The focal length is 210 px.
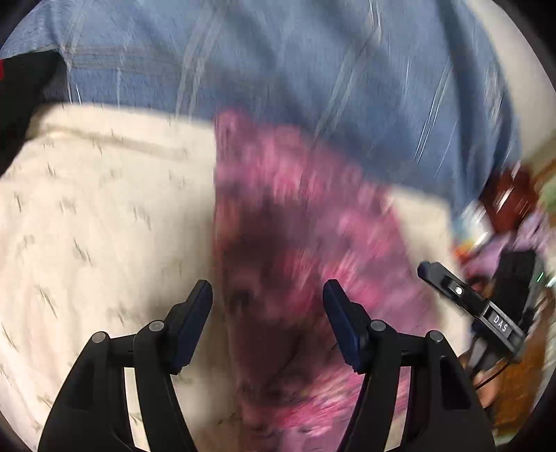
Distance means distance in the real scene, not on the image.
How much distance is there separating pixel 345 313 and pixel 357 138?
25.0cm

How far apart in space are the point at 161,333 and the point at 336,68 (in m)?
0.274

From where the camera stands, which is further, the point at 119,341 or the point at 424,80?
the point at 424,80

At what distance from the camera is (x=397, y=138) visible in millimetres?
263

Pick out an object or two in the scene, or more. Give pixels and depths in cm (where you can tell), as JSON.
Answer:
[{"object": "cream blanket", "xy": [104, 226]}, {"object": "blue checked bedsheet", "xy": [312, 69], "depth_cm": 18.3}]

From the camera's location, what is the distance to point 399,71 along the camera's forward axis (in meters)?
0.185

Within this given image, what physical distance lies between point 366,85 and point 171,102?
0.745 feet

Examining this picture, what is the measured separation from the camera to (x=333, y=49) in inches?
6.49

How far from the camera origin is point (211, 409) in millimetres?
109

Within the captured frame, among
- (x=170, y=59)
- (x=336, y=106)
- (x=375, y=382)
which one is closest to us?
(x=375, y=382)

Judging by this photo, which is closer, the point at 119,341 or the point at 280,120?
the point at 119,341

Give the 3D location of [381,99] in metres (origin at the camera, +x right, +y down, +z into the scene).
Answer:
(0.142, -0.169, 0.214)

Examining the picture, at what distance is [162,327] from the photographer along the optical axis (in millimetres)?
69

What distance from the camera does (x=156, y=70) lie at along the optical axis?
147 millimetres

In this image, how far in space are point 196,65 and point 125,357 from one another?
0.774ft

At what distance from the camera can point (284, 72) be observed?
0.598ft

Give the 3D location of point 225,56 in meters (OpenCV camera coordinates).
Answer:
(-0.046, -0.172, 0.158)

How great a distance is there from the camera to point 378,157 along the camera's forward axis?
286mm
